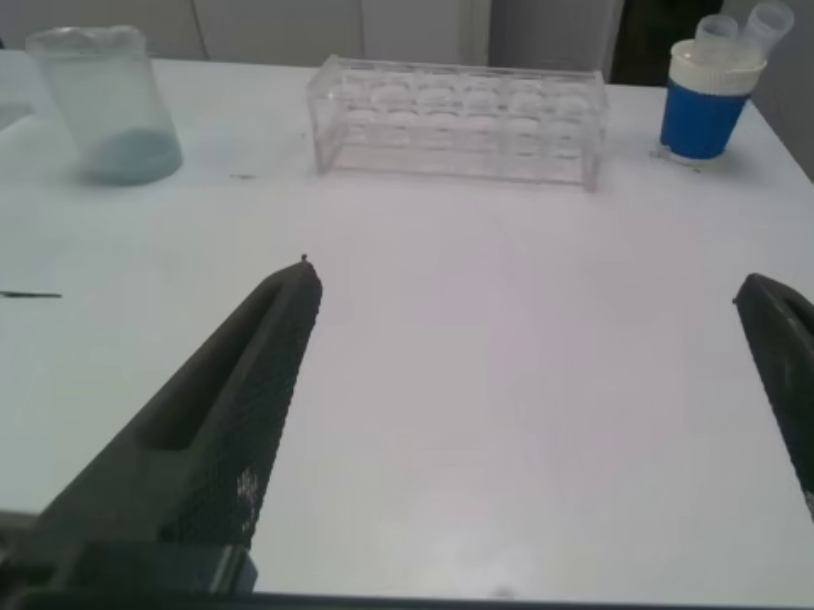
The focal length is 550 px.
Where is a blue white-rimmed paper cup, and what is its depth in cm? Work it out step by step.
Location: (708, 90)
Edge pixels: (688, 162), (715, 68)
Apparent size = √((715 − 688)² + (162 − 68)²) = 98 px
Physical size ≈ 8.3 cm
Distance from the camera = focal length × physical size ÷ apparent size = 550 × 8.3 ÷ 98 = 46.6 cm
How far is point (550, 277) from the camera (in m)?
0.379
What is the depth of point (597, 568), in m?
0.237
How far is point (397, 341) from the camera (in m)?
0.330
